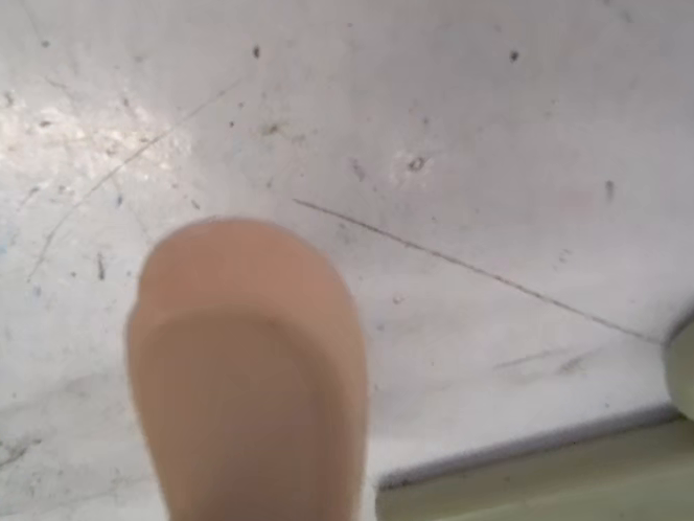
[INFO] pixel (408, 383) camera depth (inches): 5.6
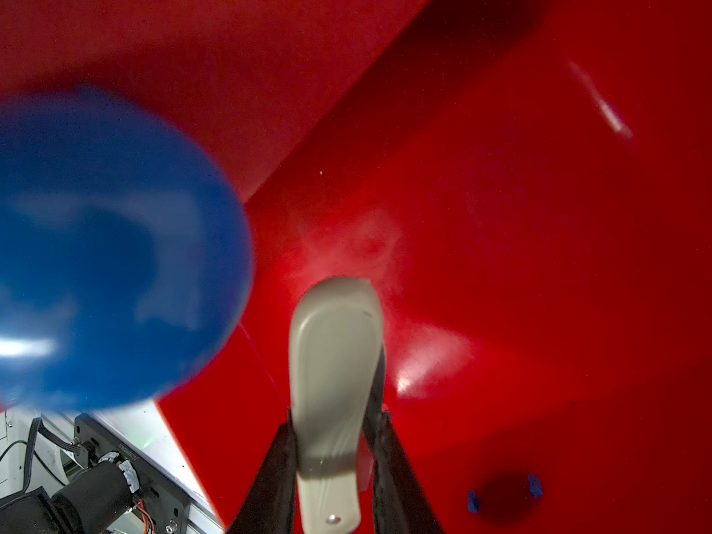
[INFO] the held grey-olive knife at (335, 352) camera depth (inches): 2.8
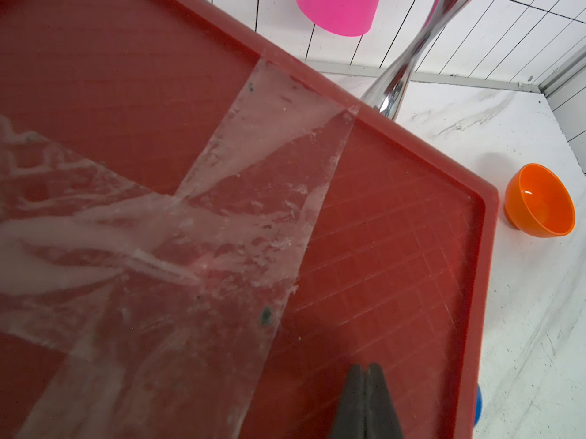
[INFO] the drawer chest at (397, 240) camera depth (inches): 4.7
